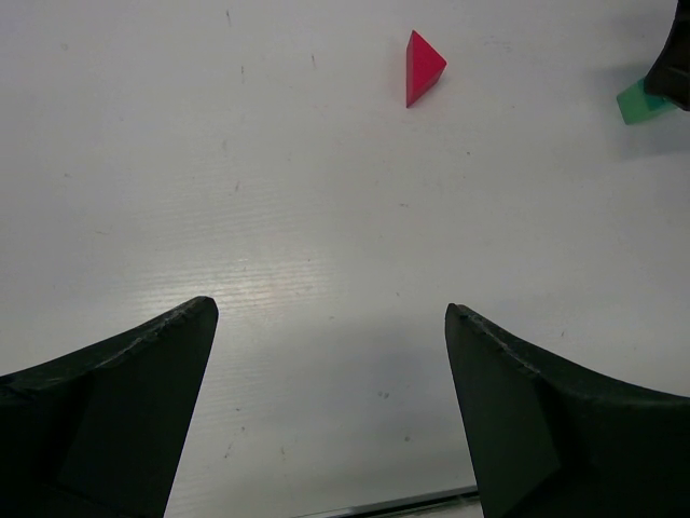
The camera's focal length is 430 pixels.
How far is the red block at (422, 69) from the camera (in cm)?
36.0
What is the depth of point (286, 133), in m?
0.367
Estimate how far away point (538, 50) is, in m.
0.396
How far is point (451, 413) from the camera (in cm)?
34.9
